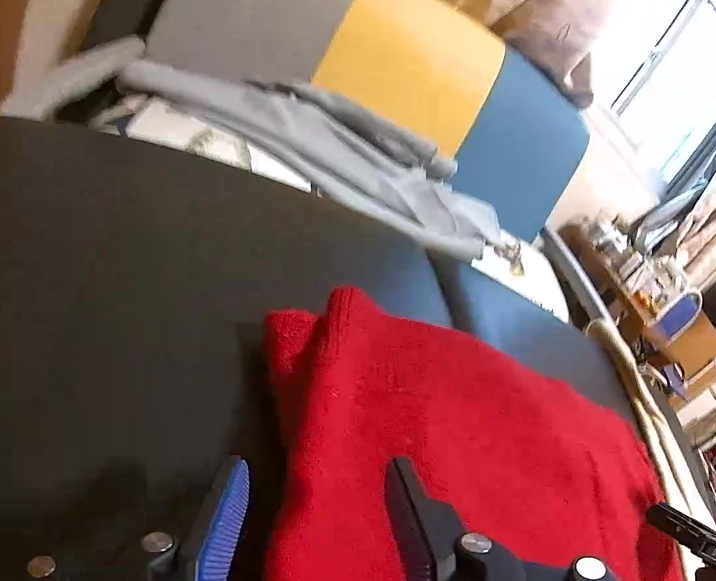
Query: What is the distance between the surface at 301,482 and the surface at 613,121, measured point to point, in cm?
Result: 163.1 centimetres
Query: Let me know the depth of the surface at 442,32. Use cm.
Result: 77.6 centimetres
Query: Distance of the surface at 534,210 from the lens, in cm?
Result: 104.6 centimetres
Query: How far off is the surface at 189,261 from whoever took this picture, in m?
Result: 0.240 metres
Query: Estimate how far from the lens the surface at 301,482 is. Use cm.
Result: 14.4 centimetres
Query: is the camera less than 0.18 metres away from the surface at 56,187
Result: no
